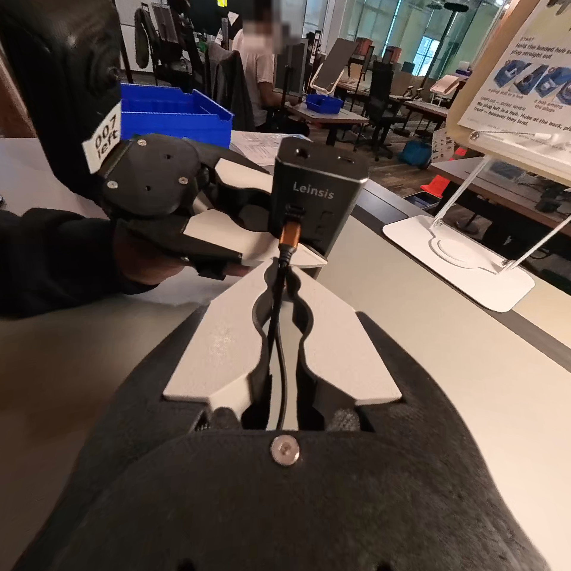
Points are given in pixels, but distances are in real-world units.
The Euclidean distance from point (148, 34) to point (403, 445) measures 478 centimetres.
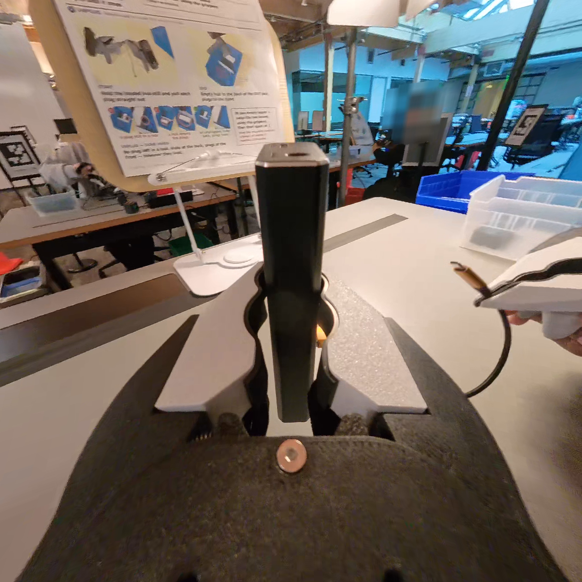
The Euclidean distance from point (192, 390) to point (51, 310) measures 46 centimetres.
